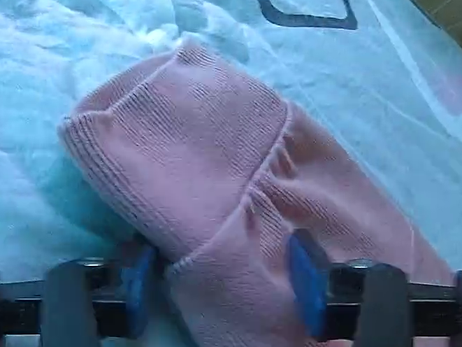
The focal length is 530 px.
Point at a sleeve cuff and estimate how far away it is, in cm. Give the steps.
Position in the image: (178, 135)
Edges: (115, 77), (242, 195)
Apparent span = sqrt((242 - 115)**2 + (195 - 77)**2) = 173 px
True span ~ 5.0 cm
Distance = focal length * true span / apparent span = 530 * 5.0 / 173 = 15.3 cm
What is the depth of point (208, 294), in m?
0.129
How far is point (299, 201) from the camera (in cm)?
15.8
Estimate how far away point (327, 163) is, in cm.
17.7
